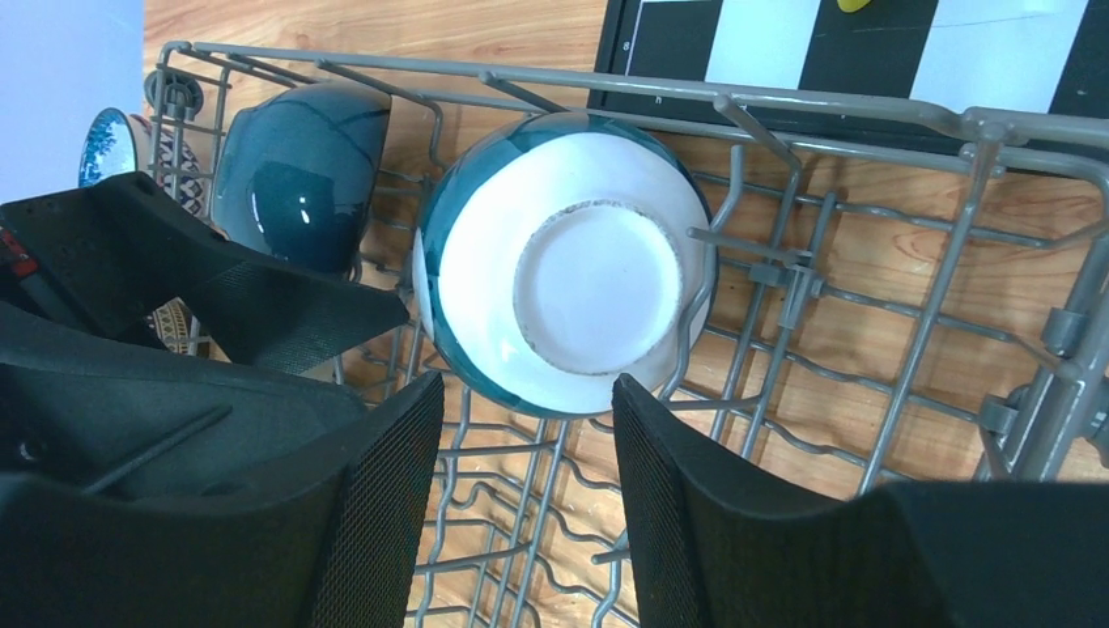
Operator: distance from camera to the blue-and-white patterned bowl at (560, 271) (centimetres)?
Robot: 17.1 cm
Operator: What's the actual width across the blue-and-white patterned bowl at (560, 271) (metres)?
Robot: 0.088 m
